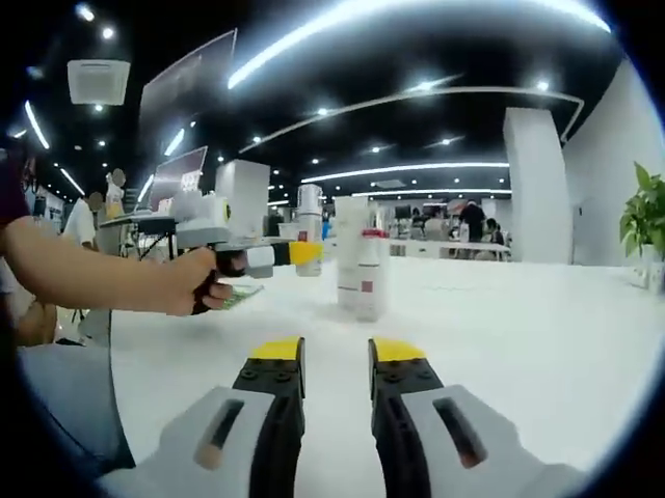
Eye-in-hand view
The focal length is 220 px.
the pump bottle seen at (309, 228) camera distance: 277 mm
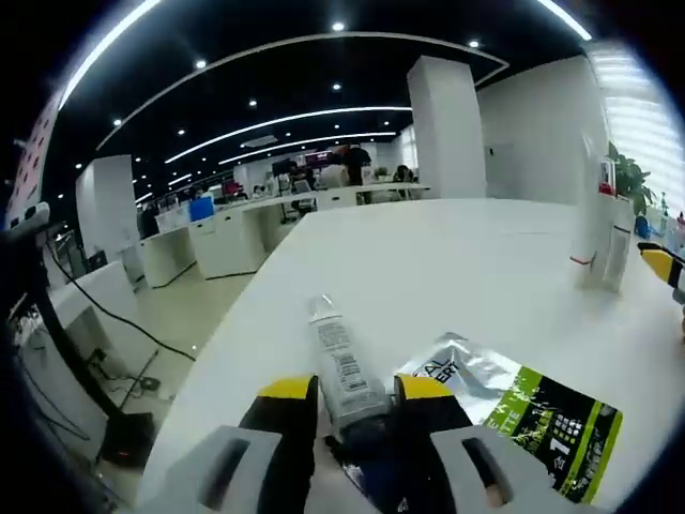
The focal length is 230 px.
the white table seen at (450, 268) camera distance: 259 mm
